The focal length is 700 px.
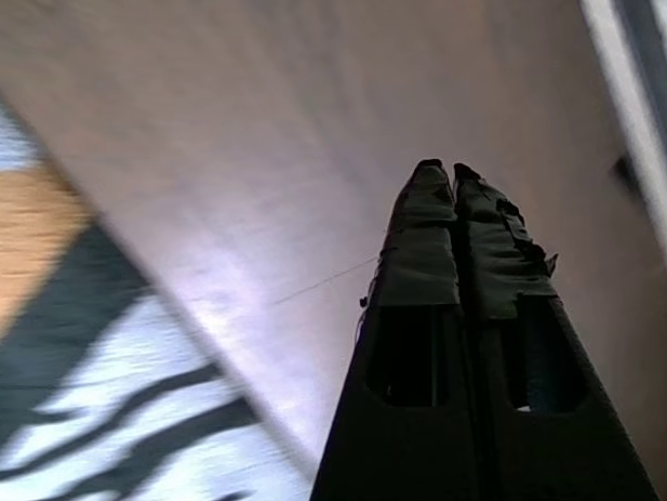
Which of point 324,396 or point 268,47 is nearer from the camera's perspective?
point 268,47

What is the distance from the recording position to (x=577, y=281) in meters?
0.708

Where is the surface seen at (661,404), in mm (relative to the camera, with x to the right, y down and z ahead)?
(384, 180, 793)

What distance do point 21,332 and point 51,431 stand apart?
0.419ft

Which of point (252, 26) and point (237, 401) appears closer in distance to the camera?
point (252, 26)

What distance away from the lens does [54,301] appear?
0.696 metres

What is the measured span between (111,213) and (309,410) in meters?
0.299

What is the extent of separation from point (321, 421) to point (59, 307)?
29.7cm

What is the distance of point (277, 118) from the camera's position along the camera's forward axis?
61.7 cm

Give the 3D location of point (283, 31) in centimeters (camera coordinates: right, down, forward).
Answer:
(-4.1, -18.2, 57.9)

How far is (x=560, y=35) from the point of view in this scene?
579 mm

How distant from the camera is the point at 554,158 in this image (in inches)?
25.05

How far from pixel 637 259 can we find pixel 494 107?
0.759ft

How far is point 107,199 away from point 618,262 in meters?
0.503

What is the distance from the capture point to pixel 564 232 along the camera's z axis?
67.7 centimetres

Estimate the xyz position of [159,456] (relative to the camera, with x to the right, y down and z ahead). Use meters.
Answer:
(-0.192, 0.229, 0.800)

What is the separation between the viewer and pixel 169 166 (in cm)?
63.5

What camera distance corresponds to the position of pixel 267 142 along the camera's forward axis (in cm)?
62.7

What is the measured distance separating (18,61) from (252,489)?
52.4cm

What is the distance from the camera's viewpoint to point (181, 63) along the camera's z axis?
1.940 feet
